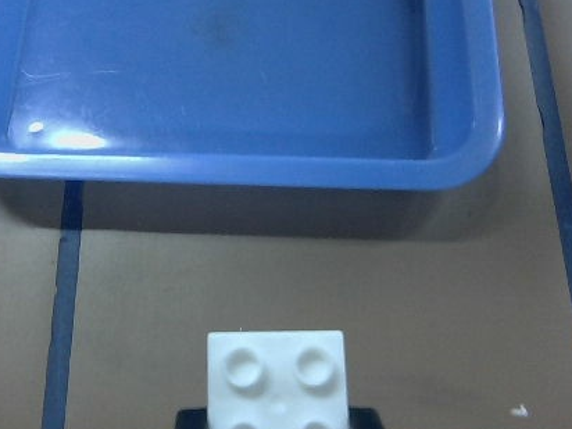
<question>Could you figure out which of pixel column 521, row 211 and pixel column 240, row 381 is farther away?
1: pixel column 240, row 381
2: pixel column 521, row 211</question>
<answer>2</answer>
<question>Tell me: pixel column 165, row 9 or pixel column 156, row 282, which is nearer the camera?
1: pixel column 165, row 9
2: pixel column 156, row 282</question>
<answer>2</answer>
